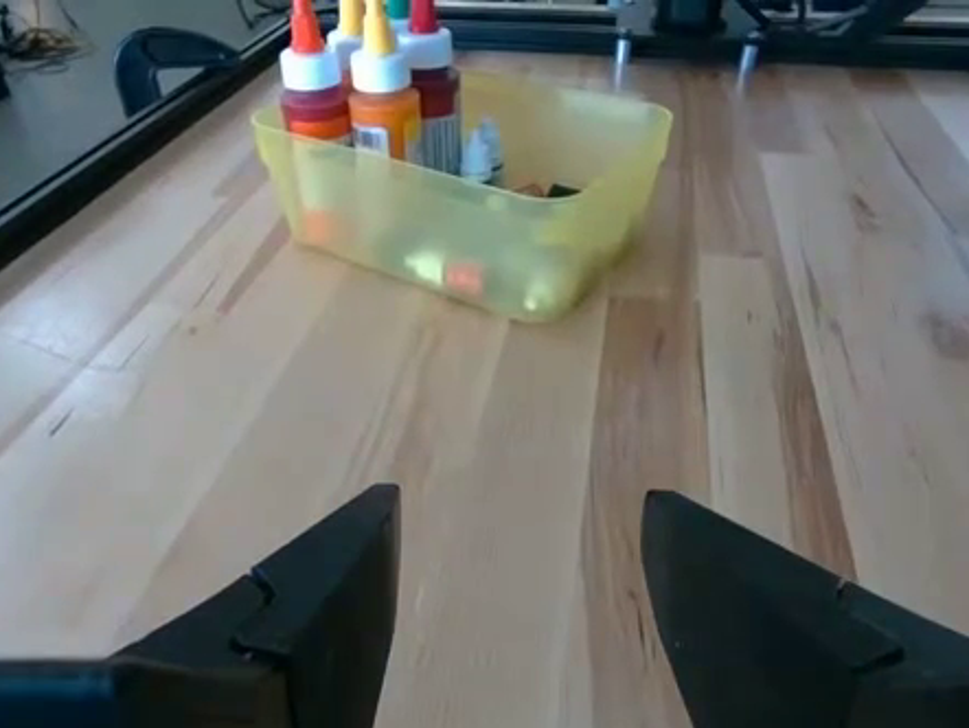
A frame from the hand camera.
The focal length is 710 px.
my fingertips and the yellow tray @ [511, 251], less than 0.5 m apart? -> yes
